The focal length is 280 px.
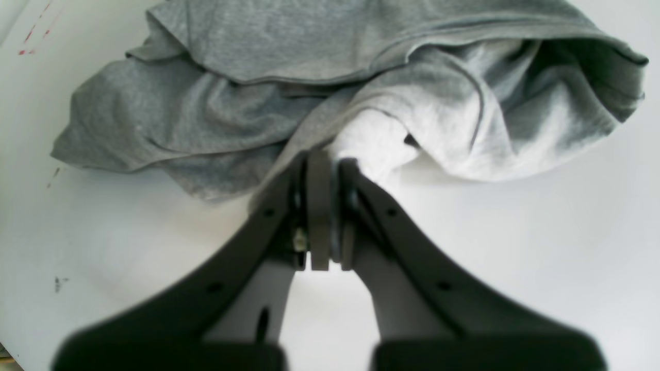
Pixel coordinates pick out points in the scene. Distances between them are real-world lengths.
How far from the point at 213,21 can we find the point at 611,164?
28.5cm

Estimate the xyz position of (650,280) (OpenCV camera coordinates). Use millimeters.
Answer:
(187, 55, 161)

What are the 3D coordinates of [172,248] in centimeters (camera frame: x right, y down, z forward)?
(-13.4, 5.3, 24.1)

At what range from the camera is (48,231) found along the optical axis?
279 millimetres

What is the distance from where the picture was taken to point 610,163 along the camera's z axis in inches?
7.31

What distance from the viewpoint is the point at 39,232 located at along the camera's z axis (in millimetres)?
282

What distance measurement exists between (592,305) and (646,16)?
0.745 ft

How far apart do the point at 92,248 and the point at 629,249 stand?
1.356ft

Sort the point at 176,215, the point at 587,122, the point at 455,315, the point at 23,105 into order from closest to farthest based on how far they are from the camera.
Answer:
the point at 455,315
the point at 587,122
the point at 176,215
the point at 23,105

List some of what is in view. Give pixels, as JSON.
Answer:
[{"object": "t-shirt", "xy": [309, 77]}]

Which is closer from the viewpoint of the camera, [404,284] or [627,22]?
[404,284]

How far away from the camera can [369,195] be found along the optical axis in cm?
9.1

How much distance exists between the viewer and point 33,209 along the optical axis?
0.293 meters

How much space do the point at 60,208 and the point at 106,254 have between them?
87 mm

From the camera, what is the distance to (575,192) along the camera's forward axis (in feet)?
0.607

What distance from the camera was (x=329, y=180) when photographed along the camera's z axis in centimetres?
9.6

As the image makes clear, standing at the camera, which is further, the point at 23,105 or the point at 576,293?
the point at 23,105

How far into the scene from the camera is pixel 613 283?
6.48 inches
